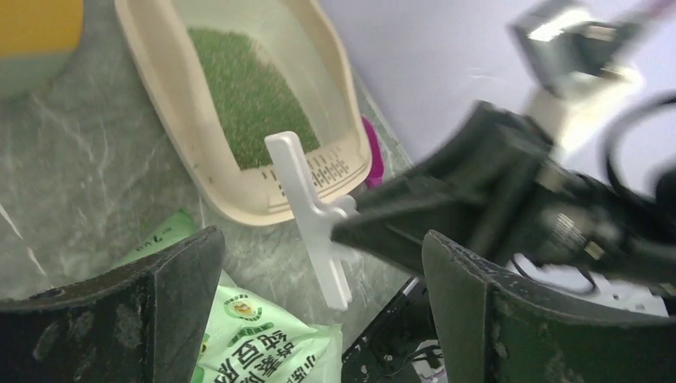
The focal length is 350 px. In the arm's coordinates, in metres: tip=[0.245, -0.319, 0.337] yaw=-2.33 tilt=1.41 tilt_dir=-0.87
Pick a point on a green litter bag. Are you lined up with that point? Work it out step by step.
Green litter bag: at (261, 347)
Spot straight below the gripper: (168, 318)
Gap right in the image ≈ 0.091 m
Gap up in the image ≈ -0.029 m
Image right, in the arm's axes = (cos(yaw), sin(yaw)) = (cos(-2.33), sin(-2.33)) = (-0.688, -0.725)
Image up, in the arm's axes = (-sin(yaw), cos(yaw)) = (0.725, -0.688)
Move = gap right × image right + gap up × image up = 0.091 × (-0.688, -0.725) + (-0.029) × (0.725, -0.688) = (-0.084, -0.046) m
New position = tip + move = (0.245, -0.319) + (-0.084, -0.046) = (0.161, -0.365) m
Length of the move = √((-0.084)² + (-0.046)²) = 0.096 m
Lined up (within 0.02 m)? 0.096 ≥ 0.02, so no
